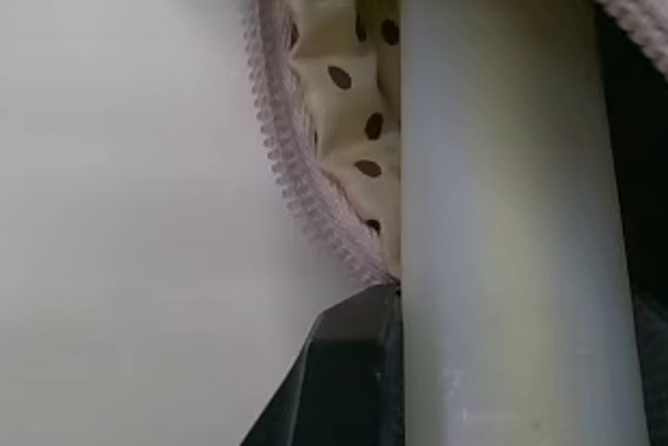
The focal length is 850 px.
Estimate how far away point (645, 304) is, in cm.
7.9
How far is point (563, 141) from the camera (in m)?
0.09
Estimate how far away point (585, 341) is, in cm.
7.9
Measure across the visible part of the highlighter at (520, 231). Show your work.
True size: about 2.2 cm
Endpoints: (403, 235), (619, 229)
Size in the image = sqrt((619 - 403)^2 + (235 - 229)^2) = 216 px
